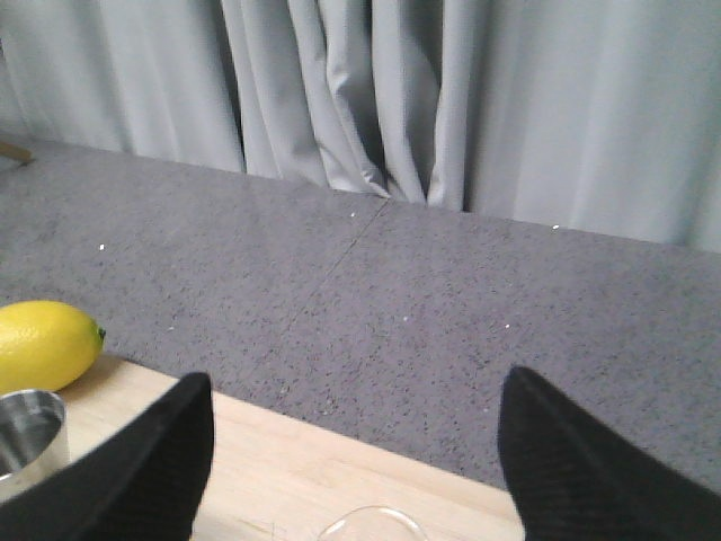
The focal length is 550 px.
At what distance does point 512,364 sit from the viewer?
1.377 ft

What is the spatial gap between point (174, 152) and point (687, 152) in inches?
23.90

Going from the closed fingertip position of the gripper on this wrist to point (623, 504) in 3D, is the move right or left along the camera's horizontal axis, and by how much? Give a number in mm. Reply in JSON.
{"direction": "right", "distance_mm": 31}

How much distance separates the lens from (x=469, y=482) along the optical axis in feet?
1.05

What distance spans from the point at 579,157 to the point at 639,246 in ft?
0.34

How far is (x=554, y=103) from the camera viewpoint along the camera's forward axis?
20.89 inches

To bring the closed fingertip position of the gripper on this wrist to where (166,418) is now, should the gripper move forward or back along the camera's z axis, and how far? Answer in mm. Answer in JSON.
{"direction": "back", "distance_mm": 26}

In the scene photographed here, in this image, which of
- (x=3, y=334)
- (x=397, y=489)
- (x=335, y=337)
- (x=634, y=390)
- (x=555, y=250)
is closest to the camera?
(x=397, y=489)

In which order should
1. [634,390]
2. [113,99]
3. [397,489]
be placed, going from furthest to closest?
1. [113,99]
2. [634,390]
3. [397,489]

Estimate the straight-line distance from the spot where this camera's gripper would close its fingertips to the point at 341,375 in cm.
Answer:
30.8

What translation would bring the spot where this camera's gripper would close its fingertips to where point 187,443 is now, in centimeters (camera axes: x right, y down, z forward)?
(-3.1, 0.0, -2.2)

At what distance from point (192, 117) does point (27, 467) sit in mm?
553

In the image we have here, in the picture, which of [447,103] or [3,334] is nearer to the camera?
[3,334]

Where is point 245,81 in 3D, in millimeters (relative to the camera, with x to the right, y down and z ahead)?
(-136, -201, 630)

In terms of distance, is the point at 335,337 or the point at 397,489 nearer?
the point at 397,489

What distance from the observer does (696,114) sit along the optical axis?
47.6cm

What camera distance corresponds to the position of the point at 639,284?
1.608 ft

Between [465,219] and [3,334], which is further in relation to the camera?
[465,219]

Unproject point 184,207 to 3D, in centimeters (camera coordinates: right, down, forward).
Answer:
(-21.1, -5.9, 64.6)

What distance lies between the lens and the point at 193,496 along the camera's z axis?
0.323 ft

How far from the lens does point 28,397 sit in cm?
24.1

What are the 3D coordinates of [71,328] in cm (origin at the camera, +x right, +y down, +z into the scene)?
(-19.7, 4.7, 37.4)

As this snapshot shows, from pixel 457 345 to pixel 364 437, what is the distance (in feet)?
0.37

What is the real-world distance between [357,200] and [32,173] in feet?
1.48

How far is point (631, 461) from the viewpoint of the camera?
0.08 m

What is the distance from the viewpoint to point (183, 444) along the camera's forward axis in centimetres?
9.3

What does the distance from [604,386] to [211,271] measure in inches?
14.23
